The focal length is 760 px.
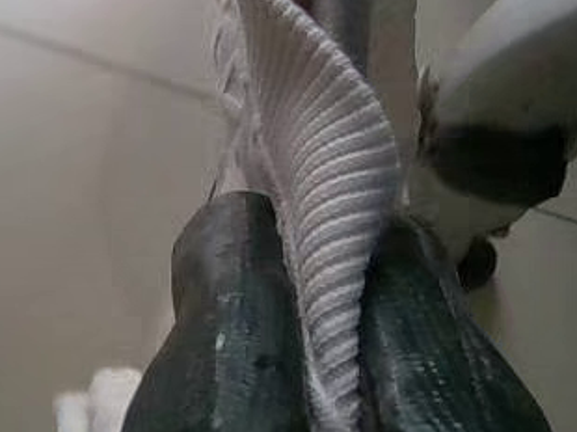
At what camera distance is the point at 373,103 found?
0.231 ft

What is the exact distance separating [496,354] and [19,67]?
77.7cm

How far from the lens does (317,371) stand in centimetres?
6.6

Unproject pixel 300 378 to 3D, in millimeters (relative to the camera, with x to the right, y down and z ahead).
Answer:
(1, 14, 64)

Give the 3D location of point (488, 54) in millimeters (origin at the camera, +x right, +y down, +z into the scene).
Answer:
(108, -88, 410)

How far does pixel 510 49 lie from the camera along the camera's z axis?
39.2cm

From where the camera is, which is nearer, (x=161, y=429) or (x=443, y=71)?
(x=161, y=429)

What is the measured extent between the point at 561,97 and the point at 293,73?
13.97 inches

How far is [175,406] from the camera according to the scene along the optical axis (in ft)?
0.199

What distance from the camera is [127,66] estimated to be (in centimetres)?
77.8

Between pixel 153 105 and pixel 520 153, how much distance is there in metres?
0.429

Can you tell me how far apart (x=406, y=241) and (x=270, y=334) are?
0.054 ft

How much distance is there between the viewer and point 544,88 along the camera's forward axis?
1.297 ft

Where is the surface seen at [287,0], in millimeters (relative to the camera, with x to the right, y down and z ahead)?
(0, -22, 74)

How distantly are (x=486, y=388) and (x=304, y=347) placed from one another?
1.5 centimetres

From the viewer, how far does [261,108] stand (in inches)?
3.07

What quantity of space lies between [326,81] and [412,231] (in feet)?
0.054

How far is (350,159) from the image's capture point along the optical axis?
70 millimetres

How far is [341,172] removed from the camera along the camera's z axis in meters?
0.070

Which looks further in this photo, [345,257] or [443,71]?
[443,71]
